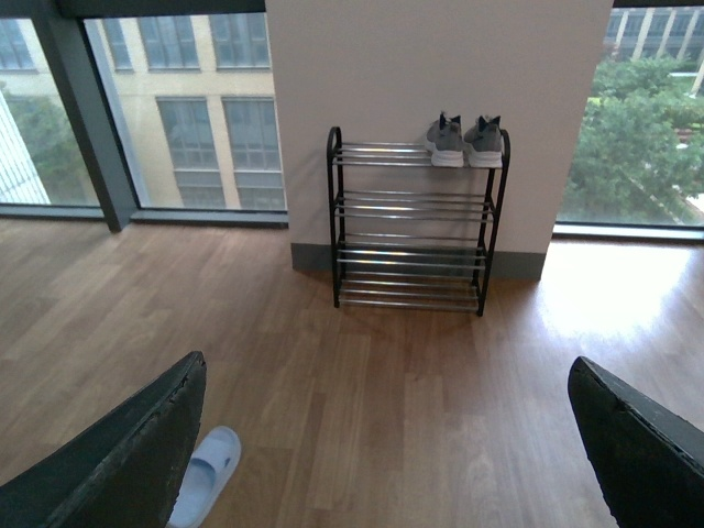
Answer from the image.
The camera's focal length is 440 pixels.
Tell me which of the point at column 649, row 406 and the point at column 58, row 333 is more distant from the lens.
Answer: point at column 58, row 333
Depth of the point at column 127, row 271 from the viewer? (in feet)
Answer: 5.1
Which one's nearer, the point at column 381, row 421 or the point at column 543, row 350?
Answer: point at column 381, row 421
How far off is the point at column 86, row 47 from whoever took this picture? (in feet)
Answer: 5.4
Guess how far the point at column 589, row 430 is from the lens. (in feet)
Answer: 0.3
